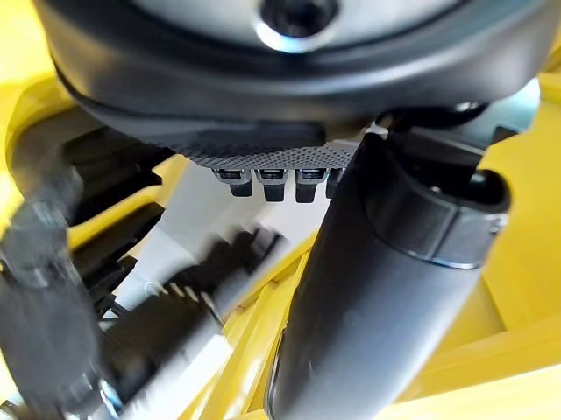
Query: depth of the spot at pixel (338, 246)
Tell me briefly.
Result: About 6.5 centimeters.
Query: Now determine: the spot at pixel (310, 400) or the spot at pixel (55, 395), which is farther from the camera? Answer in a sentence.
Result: I'd go with the spot at pixel (55, 395).
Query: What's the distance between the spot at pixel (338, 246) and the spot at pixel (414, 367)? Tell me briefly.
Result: About 3.8 centimeters, straight-line.
